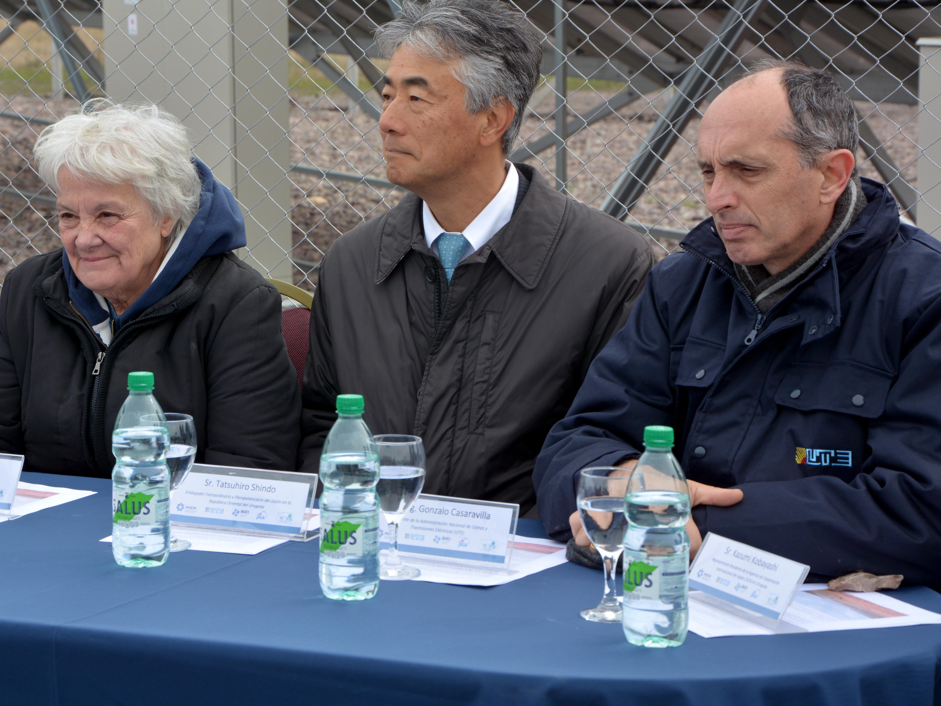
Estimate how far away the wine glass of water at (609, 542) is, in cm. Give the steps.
Opposite edges: (605, 467), (595, 621)
Actual size ≈ 16.1 cm
Size in the image = √((605 − 595)² + (621 − 467)²) = 154 px
Focal length ≈ 3950 px
Distance = focal length × actual size / size in the image = 3950 × 16.1 / 154 = 413.0 cm
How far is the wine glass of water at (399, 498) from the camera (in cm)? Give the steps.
Opposite edges: (399, 434), (405, 579)
Actual size ≈ 15.4 cm
Size in the image = √((405 − 399)² + (579 − 434)²) = 145 px
Distance = focal length × actual size / size in the image = 3950 × 15.4 / 145 = 419.5 cm
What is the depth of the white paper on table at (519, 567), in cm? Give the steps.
Opposite edges: (420, 574), (564, 551)
Actual size ≈ 15.7 cm
Size in the image = √((564 − 420)² + (574 − 551)²) = 146 px
Distance = focal length × actual size / size in the image = 3950 × 15.7 / 146 = 424.8 cm
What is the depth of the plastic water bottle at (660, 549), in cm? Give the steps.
Opposite edges: (659, 425), (653, 647)
Actual size ≈ 22.4 cm
Size in the image = √((659 − 653)² + (647 − 425)²) = 222 px
Distance = focal length × actual size / size in the image = 3950 × 22.4 / 222 = 398.6 cm
